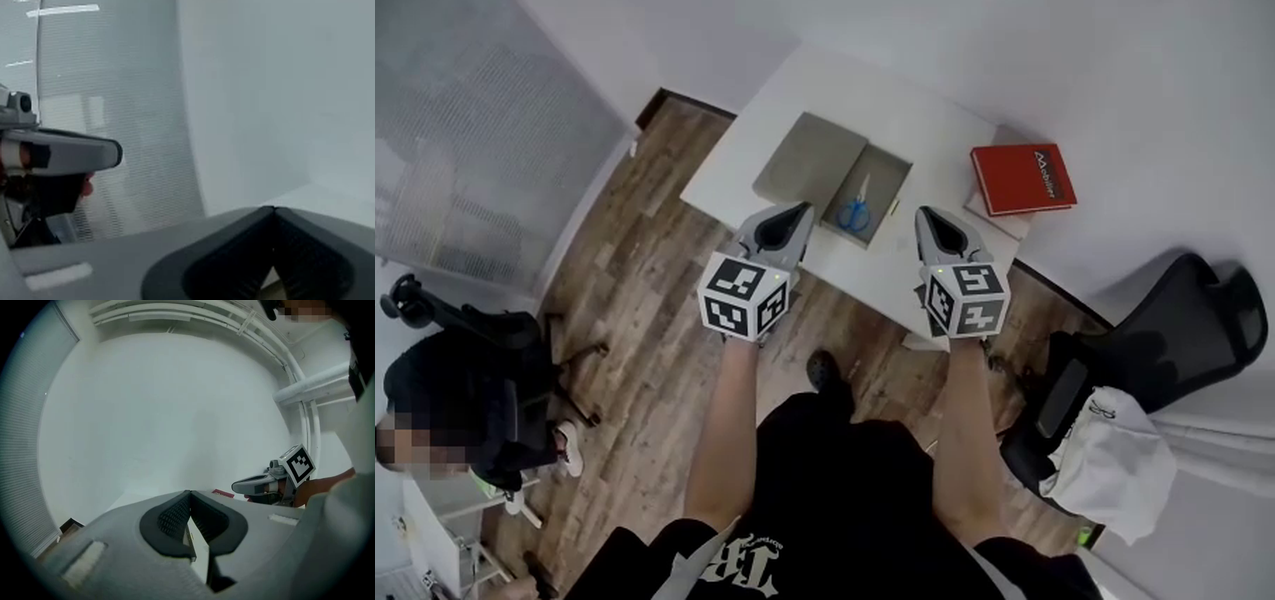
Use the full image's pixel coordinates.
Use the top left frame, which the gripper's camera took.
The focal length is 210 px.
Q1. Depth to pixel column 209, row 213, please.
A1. 1.77 metres

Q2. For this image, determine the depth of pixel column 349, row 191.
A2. 0.54 metres

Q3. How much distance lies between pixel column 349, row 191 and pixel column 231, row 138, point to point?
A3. 1.02 metres

